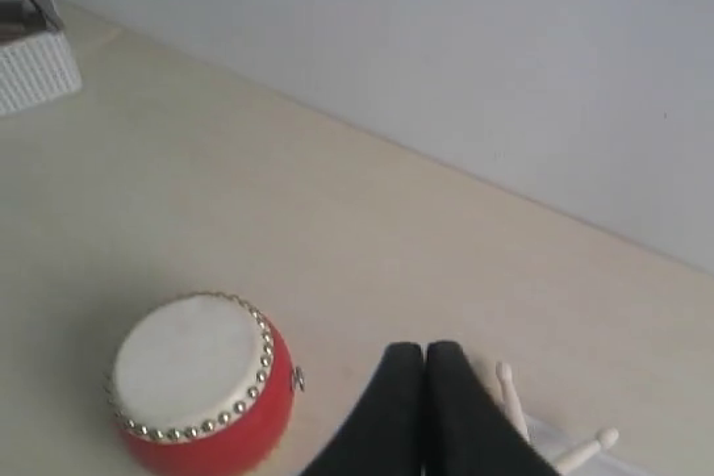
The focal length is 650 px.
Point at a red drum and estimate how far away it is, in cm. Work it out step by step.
Location: (205, 380)
Edges: (158, 309), (248, 470)
Apparent span = √((248 − 158)² + (470 − 309)²) = 184 px
Physical span ≈ 14.0 cm
Distance from the camera = focal length × physical span ÷ apparent span = 650 × 14.0 ÷ 184 = 49.5 cm
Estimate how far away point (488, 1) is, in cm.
55.2
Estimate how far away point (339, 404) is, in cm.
56.7
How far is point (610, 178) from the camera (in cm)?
62.5
